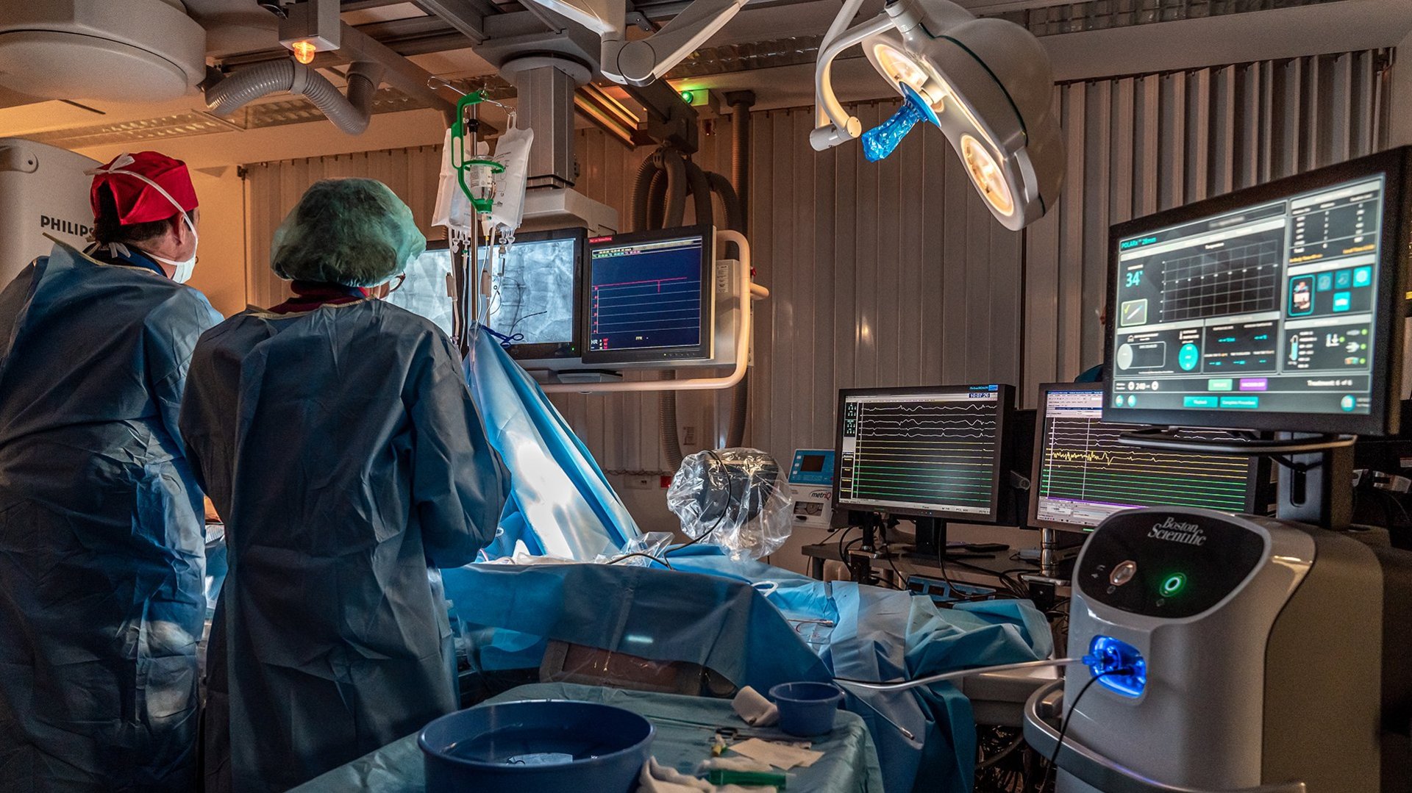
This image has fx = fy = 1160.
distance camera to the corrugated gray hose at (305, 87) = 335.3 centimetres
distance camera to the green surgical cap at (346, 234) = 191.2 centimetres
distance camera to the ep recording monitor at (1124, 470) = 227.3 centimetres
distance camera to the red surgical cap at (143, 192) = 218.5 centimetres
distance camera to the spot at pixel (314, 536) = 173.3 centimetres
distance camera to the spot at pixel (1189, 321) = 146.7 centimetres
